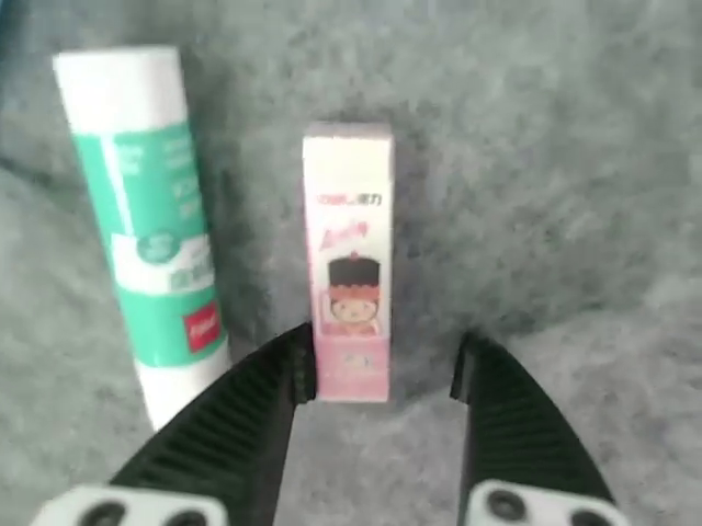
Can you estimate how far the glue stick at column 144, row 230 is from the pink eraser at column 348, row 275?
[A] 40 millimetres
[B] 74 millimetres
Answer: A
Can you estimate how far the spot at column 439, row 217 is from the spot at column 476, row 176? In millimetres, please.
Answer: 12 millimetres
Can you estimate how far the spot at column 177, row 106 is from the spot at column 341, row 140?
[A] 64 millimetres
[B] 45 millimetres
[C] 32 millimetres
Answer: C
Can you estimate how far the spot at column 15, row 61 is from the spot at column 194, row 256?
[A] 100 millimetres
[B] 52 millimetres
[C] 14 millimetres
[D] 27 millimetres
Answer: B
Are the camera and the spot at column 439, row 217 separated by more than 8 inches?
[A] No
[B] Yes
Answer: A
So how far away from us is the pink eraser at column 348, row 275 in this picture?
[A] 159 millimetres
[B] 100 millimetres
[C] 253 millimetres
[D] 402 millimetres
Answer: B
